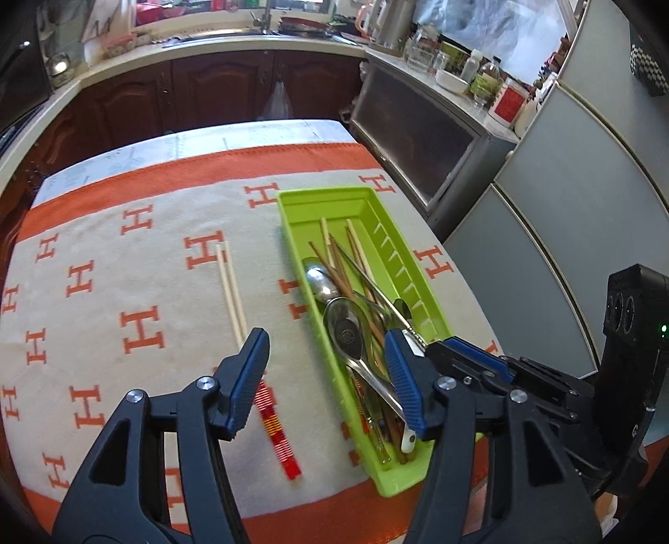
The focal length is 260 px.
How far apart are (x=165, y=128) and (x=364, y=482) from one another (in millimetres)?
1063

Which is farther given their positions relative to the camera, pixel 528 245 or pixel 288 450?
pixel 528 245

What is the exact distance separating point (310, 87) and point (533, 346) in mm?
1120

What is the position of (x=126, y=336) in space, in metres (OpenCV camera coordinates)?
(-0.193, 0.071, 0.184)

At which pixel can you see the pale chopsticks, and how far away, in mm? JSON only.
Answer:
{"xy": [232, 293], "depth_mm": 236}

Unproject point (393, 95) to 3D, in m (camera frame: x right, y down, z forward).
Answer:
(0.226, -0.574, 0.730)

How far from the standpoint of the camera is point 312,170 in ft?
1.199

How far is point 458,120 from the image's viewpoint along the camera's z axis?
54.7 cm

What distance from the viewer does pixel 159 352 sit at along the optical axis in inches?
7.38

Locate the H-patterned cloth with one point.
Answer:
[105, 293]

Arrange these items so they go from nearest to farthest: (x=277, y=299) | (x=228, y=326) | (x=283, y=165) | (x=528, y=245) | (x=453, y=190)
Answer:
1. (x=228, y=326)
2. (x=277, y=299)
3. (x=283, y=165)
4. (x=528, y=245)
5. (x=453, y=190)

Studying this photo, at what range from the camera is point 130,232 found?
0.243 meters

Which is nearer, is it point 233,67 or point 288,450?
point 288,450

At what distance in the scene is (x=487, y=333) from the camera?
0.893 ft

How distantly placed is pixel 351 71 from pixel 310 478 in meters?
1.154

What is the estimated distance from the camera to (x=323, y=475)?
0.528ft

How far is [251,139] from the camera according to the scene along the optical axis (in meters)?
0.392

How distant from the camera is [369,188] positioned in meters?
0.298

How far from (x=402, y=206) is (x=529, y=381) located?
11.66 inches
